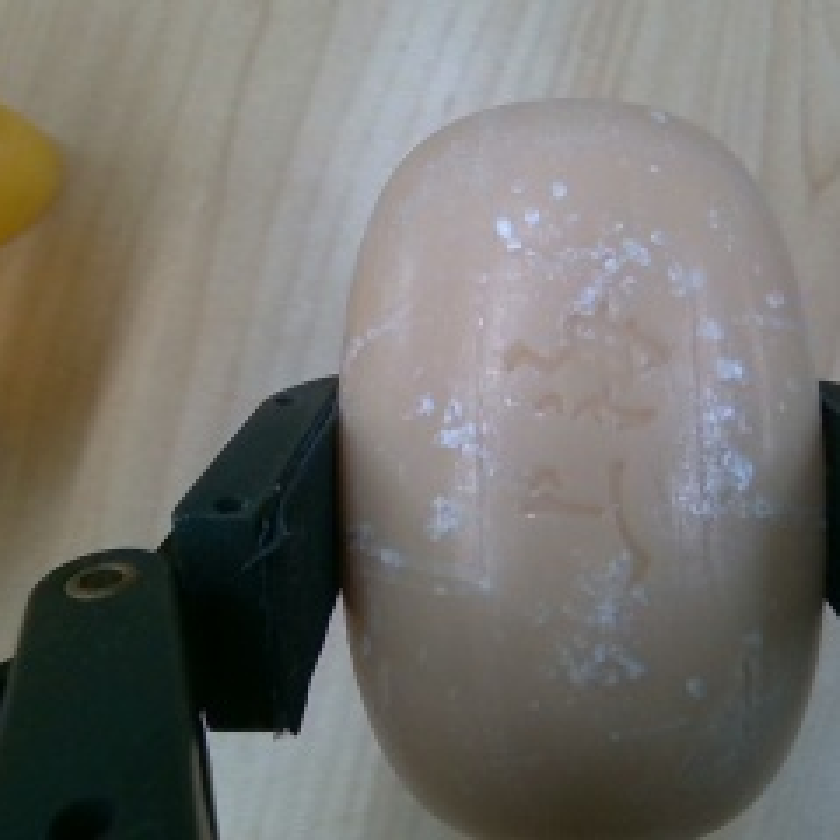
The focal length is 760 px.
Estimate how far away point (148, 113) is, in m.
0.168
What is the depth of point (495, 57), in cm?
16.7
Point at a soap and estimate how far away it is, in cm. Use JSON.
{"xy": [582, 428], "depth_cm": 6.9}
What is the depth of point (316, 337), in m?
0.159
